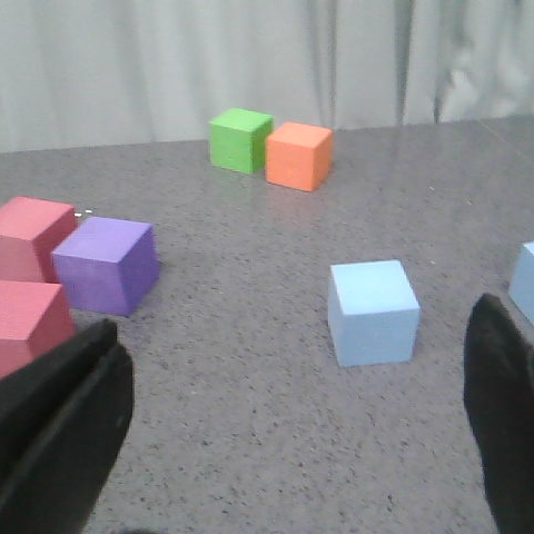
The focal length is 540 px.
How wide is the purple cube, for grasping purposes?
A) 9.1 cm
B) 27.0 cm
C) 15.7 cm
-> A) 9.1 cm
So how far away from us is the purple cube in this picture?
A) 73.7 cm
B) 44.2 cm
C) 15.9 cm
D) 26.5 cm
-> B) 44.2 cm
